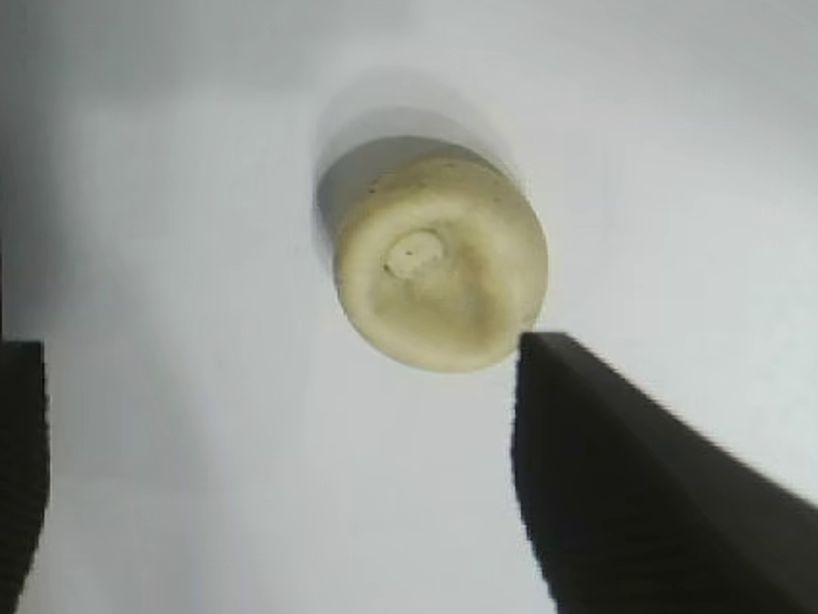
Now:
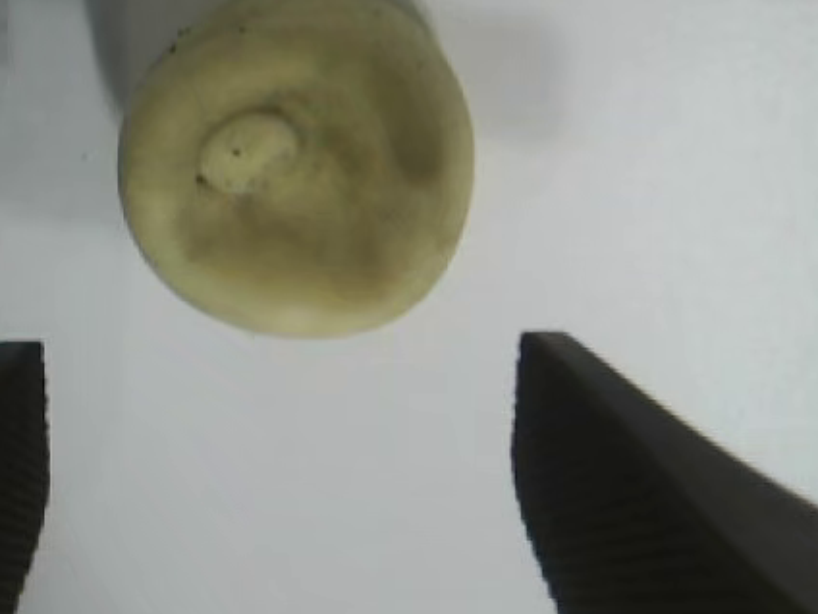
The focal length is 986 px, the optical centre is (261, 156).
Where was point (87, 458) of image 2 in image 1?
[274, 452]
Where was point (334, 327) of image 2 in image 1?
[457, 364]
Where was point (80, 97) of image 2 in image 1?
[302, 214]
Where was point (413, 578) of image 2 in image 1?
[488, 558]
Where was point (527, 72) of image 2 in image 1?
[581, 222]
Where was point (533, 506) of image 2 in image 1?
on the gripper
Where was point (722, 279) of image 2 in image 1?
[699, 363]
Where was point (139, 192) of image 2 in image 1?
[351, 272]
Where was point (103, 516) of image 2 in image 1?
[279, 495]
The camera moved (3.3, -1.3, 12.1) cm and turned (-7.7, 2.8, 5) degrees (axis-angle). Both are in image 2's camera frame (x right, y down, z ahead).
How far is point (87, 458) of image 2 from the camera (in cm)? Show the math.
Same point in image 1: (274, 452)
Lens distortion: small
Without the rotation = (274, 452) rotated by (7.7, -2.8, -5) degrees = (245, 312)
Disparity in x = 245 - 87 = 158 px
Pixels from centre = 245 - 261 = -16 px
Depth = (focal length · move right - pixels from centre · move ahead) / disparity = (986 · 3.3 - (-16) · 12.1) / 158 = (3253.8 - (-193.6)) / 158 = 3447.4 / 158 = 21.8 cm
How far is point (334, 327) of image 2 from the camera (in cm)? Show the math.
Same point in image 1: (457, 364)
Lens distortion: small
Without the rotation = (457, 364) rotated by (7.7, -2.8, -5) degrees = (416, 212)
Disparity in y = 212 - 327 = -115 px
Pixels from centre = 212 - 156 = 56 px
Depth = (focal length · move down - pixels from centre · move ahead) / disparity = (986 · (-1.3) - 56 · 12.1) / (-115) = (-1281.8 - 677.6) / (-115) = -1959.4 / (-115) = 17.0 cm
